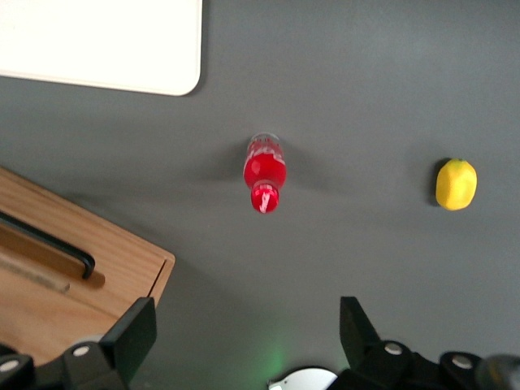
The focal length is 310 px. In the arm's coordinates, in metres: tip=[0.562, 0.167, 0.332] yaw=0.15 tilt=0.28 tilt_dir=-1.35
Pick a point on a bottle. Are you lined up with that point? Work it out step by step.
Bottle: at (266, 171)
Spot straight below the gripper: (251, 166)
Gap right in the picture ≈ 0.016 m
Gap up in the picture ≈ -0.001 m
Picture right, in the arm's axes = (cos(yaw), sin(yaw)) = (cos(0.15), sin(0.15)) = (0.989, 0.149)
Picture up, in the arm's axes = (-sin(yaw), cos(yaw)) = (-0.149, 0.989)
Move = gap right × picture right + gap up × picture up = 0.016 × (0.989, 0.149) + (-0.001) × (-0.149, 0.989) = (0.016, 0.001) m
New position = tip + move = (0.562, 0.167) + (0.016, 0.001) = (0.578, 0.168) m
Length of the move = √(0.016² + 0.001²) = 0.016 m
Lined up (within 0.02 m)? 0.016 < 0.02, so yes
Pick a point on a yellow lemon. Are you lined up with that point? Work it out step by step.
Yellow lemon: at (456, 184)
Spot straight below the gripper: (251, 166)
Gap right in the picture ≈ 0.296 m
Gap up in the picture ≈ -0.060 m
Picture right, in the arm's axes = (cos(yaw), sin(yaw)) = (cos(0.15), sin(0.15)) = (0.989, 0.149)
Picture up, in the arm's axes = (-sin(yaw), cos(yaw)) = (-0.149, 0.989)
Move = gap right × picture right + gap up × picture up = 0.296 × (0.989, 0.149) + (-0.060) × (-0.149, 0.989) = (0.302, -0.015) m
New position = tip + move = (0.562, 0.167) + (0.302, -0.015) = (0.864, 0.152) m
Length of the move = √(0.302² + (-0.015)²) = 0.302 m
Lined up (within 0.02 m)? 0.302 ≥ 0.02, so no
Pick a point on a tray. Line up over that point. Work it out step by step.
Tray: at (122, 49)
Spot straight below the gripper: (251, 166)
Gap right in the picture ≈ -0.168 m
Gap up in the picture ≈ 0.129 m
Picture right, in the arm's axes = (cos(yaw), sin(yaw)) = (cos(0.15), sin(0.15)) = (0.989, 0.149)
Picture up, in the arm's axes = (-sin(yaw), cos(yaw)) = (-0.149, 0.989)
Move = gap right × picture right + gap up × picture up = -0.168 × (0.989, 0.149) + 0.129 × (-0.149, 0.989) = (-0.185, 0.103) m
New position = tip + move = (0.562, 0.167) + (-0.185, 0.103) = (0.377, 0.270) m
Length of the move = √((-0.185)² + 0.103²) = 0.212 m
Lined up already (within 0.02 m)? 0.212 ≥ 0.02, so no
